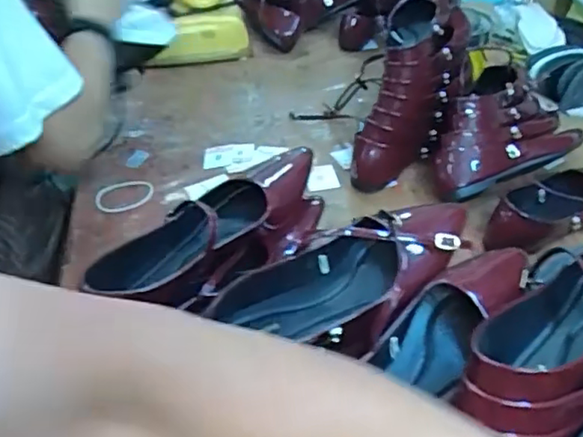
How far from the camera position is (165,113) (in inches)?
40.42

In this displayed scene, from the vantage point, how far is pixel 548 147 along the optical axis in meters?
0.77

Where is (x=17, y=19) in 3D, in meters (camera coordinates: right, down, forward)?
(-0.243, -0.181, 0.557)

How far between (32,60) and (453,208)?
1.373ft

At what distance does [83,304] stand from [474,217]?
1.947 ft

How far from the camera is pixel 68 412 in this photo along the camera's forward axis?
0.863 ft

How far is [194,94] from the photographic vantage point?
108.8 centimetres

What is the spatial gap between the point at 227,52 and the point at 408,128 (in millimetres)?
551

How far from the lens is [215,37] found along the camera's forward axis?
1184 millimetres

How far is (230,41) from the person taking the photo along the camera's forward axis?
1.20 metres

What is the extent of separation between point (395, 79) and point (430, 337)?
40.5 centimetres

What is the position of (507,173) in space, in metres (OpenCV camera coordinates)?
(0.285, -0.059, 0.759)

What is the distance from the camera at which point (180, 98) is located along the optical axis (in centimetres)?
107.8

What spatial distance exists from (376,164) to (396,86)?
11.0 centimetres

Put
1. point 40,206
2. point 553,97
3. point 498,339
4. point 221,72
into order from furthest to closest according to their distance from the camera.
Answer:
point 221,72, point 553,97, point 40,206, point 498,339

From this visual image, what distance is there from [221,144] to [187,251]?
0.36 meters

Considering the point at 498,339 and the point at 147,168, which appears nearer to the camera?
the point at 498,339

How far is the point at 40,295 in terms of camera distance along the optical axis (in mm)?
269

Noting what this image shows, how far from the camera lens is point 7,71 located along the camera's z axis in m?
0.56

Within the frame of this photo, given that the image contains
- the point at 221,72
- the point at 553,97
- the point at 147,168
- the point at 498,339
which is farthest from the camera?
the point at 221,72

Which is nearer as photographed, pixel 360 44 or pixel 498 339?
pixel 498 339

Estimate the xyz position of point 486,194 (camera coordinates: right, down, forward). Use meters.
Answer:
(0.267, -0.033, 0.793)
